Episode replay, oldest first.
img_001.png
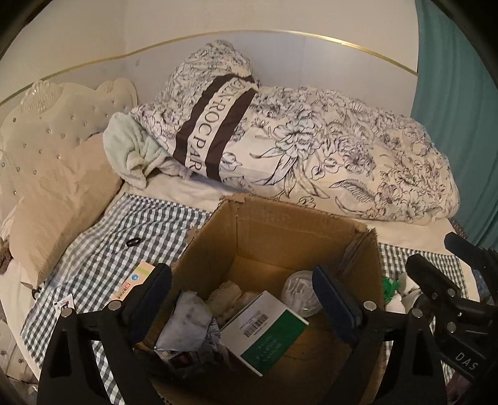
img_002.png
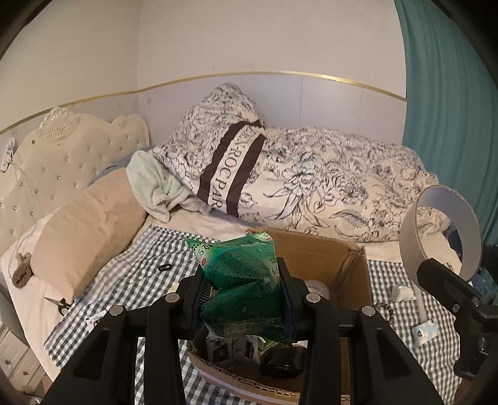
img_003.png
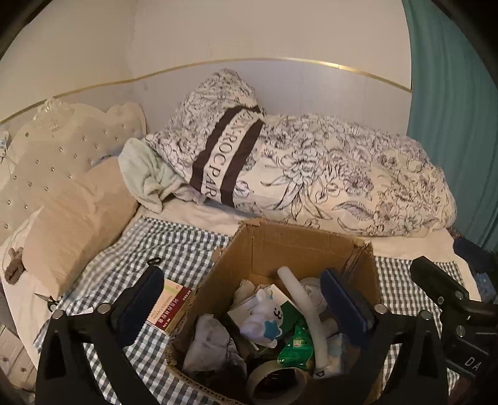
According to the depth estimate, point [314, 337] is 0.22 meters from the camera.
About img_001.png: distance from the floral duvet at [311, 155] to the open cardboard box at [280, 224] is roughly 0.23 meters
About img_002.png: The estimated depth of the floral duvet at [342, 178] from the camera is 0.53 meters.
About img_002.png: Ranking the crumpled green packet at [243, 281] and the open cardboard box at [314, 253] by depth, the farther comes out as the open cardboard box.
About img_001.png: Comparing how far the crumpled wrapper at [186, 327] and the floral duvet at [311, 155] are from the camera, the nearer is the crumpled wrapper.
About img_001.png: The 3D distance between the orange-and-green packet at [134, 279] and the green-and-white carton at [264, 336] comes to 0.25 meters.
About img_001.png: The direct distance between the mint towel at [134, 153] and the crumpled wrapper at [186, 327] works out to 0.55 meters.
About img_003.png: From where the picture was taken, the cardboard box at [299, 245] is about 0.33 meters away.
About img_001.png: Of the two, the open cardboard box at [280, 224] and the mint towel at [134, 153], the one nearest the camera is the open cardboard box.
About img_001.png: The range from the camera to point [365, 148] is 0.43 meters.
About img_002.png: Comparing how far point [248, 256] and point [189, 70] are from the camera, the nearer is point [248, 256].
